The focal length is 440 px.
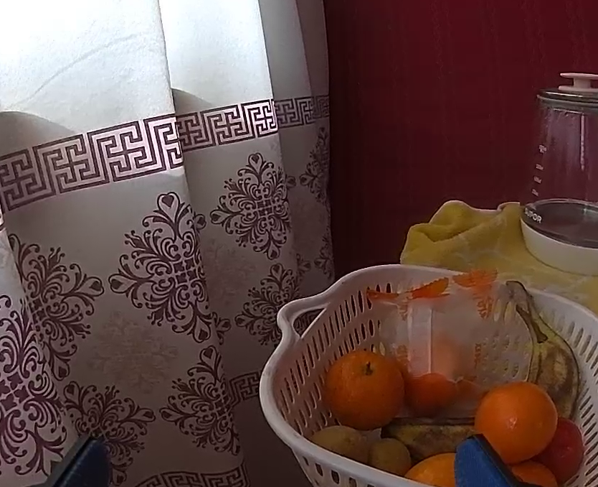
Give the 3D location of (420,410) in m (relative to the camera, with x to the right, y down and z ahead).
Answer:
(0.063, 0.083, 0.207)

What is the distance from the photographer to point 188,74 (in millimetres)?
530

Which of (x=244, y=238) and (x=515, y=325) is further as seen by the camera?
(x=244, y=238)

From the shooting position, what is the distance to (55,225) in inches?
14.28

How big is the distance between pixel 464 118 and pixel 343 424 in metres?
0.820

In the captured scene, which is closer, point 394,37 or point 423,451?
point 423,451

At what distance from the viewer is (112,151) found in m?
0.358

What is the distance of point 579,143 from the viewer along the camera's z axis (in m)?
0.380

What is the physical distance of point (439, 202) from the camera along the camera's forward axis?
915 millimetres

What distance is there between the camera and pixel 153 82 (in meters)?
0.360

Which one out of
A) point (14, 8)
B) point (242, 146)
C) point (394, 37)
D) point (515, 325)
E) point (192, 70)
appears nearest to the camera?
point (515, 325)

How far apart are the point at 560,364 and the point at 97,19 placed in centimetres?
43.1

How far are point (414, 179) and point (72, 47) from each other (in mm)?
749

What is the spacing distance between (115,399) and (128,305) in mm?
114

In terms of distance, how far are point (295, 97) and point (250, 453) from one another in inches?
24.69

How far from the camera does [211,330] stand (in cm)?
43.3

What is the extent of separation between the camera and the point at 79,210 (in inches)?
14.46

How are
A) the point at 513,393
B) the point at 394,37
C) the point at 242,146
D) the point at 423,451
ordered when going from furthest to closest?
the point at 394,37
the point at 242,146
the point at 423,451
the point at 513,393

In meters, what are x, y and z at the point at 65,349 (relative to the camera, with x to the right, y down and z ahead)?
(-0.228, 0.097, 0.379)

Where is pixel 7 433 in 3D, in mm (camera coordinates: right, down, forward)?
(-190, 115, 221)

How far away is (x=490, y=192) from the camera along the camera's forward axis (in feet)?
2.835

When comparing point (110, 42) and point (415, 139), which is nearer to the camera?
point (110, 42)

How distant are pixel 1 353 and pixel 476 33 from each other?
972 millimetres
